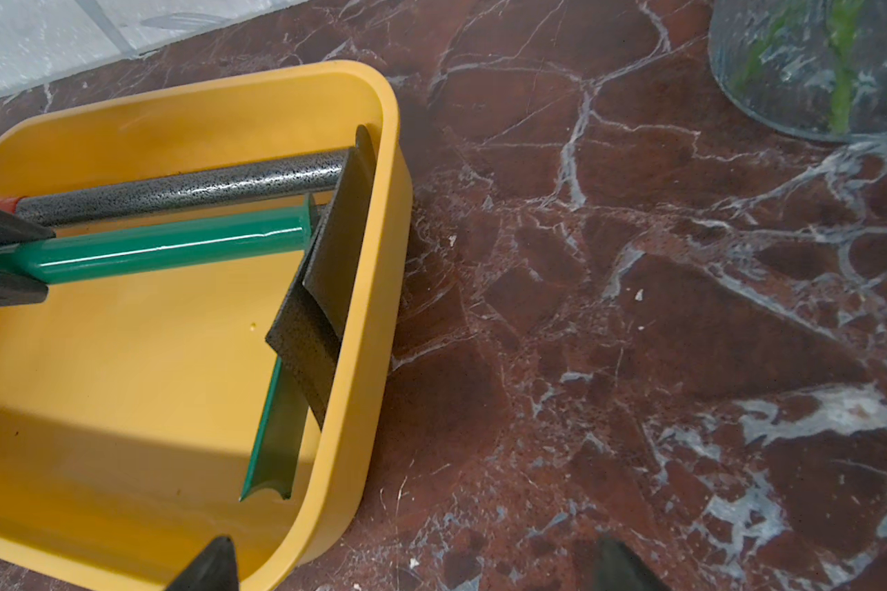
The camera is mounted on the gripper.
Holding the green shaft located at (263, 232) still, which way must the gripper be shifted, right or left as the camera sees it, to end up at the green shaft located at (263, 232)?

Left.

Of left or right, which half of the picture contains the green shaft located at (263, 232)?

Left.

